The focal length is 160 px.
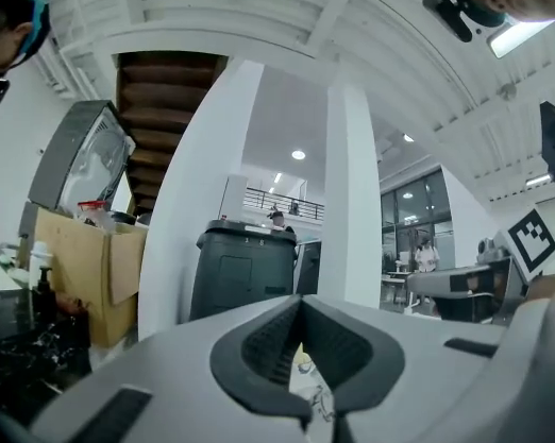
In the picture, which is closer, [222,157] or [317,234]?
[222,157]

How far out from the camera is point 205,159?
103.3 centimetres

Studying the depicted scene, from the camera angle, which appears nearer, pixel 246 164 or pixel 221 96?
pixel 221 96

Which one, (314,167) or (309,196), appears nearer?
(314,167)

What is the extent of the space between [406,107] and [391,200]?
643.6 cm

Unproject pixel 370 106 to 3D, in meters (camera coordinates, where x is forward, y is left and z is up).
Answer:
(1.178, -0.860, 1.120)

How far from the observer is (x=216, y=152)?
1253 millimetres

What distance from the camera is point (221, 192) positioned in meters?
1.995

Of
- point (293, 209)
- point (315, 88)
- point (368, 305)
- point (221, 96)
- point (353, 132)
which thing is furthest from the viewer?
point (293, 209)

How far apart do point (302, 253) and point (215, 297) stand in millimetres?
756

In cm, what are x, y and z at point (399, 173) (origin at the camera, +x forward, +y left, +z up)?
(537.2, -501.6, 203.0)

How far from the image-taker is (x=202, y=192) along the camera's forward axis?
45.11 inches

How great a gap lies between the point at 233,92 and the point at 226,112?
0.568 feet

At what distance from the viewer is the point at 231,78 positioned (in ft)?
3.047

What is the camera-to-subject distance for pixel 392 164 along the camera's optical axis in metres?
5.162

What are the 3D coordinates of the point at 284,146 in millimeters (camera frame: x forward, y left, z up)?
(5364, -198, 2676)

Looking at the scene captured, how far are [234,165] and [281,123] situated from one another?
2936mm

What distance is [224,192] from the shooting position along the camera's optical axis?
2.124m

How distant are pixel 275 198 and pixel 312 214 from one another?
1853 mm

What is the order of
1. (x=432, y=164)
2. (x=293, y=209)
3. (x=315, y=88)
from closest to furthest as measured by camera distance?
(x=315, y=88)
(x=432, y=164)
(x=293, y=209)

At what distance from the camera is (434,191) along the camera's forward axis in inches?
164.99

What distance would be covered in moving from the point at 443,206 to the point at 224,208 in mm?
6635

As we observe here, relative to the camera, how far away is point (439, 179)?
13.070 feet
